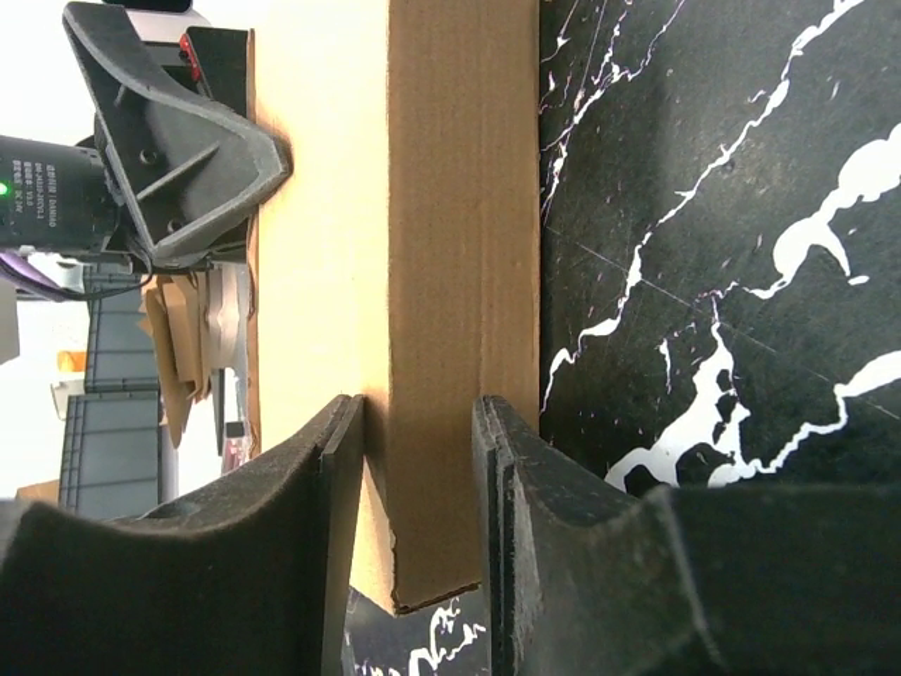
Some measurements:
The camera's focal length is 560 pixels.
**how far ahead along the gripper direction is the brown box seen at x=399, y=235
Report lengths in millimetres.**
23

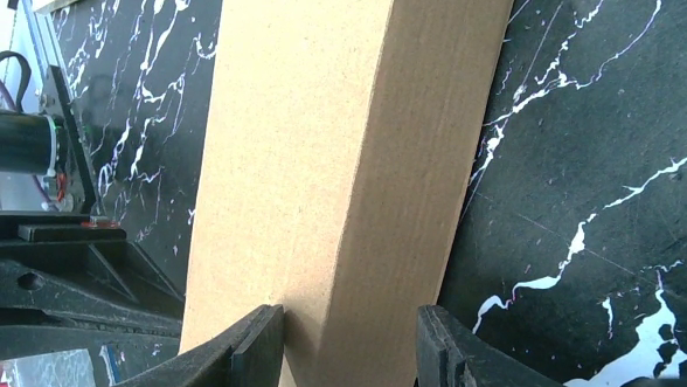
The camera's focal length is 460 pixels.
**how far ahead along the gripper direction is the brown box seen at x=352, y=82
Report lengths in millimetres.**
36

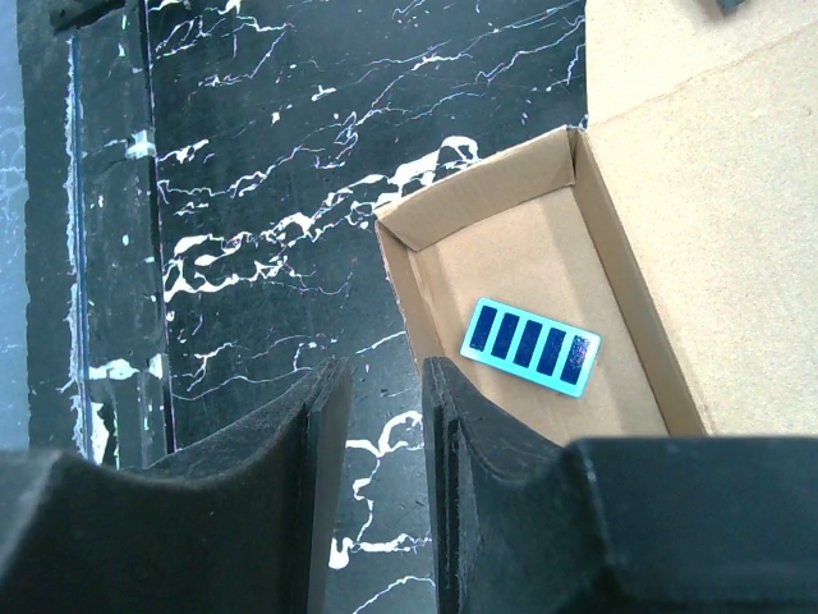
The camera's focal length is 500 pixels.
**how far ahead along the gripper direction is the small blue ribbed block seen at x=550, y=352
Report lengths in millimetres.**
46

